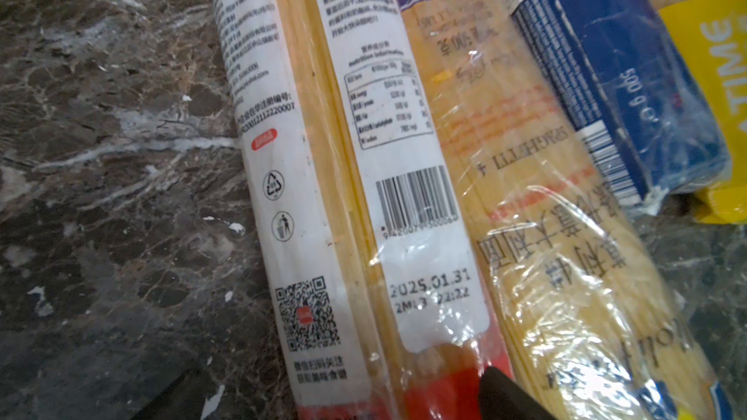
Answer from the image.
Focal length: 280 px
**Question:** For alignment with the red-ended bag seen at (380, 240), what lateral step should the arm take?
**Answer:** 1.6 cm to the right

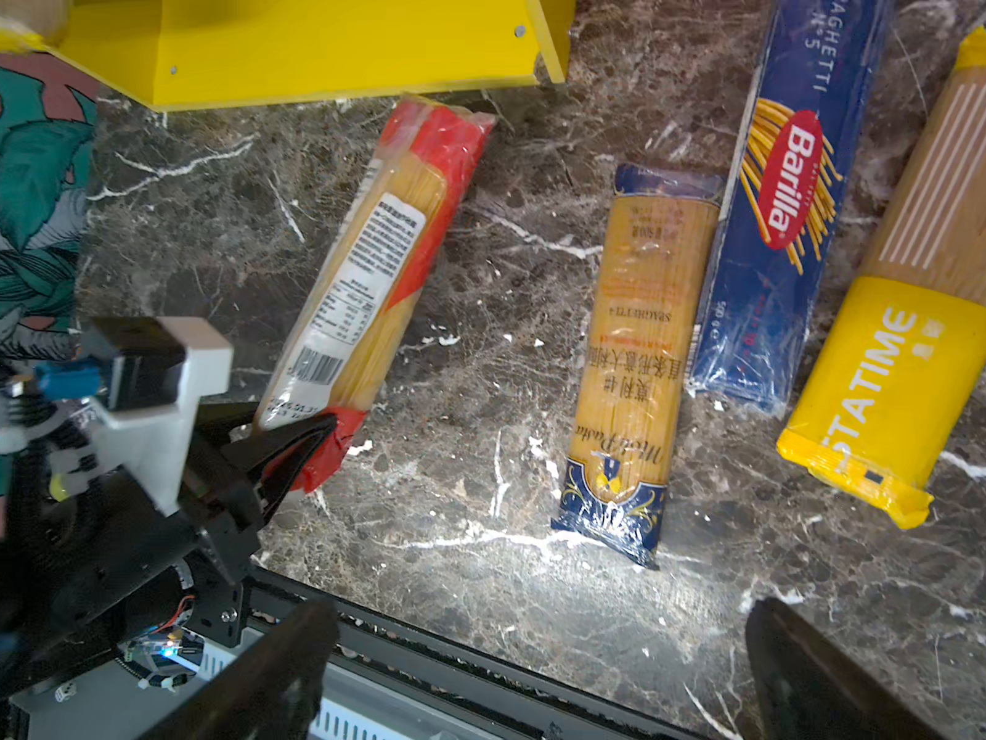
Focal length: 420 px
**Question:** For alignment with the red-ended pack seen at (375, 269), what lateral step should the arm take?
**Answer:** 10.3 cm to the left

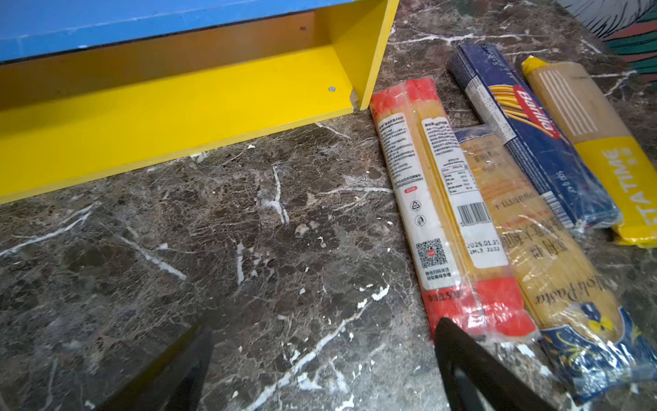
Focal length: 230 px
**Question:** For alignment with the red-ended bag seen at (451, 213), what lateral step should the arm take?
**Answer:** 13.3 cm to the right

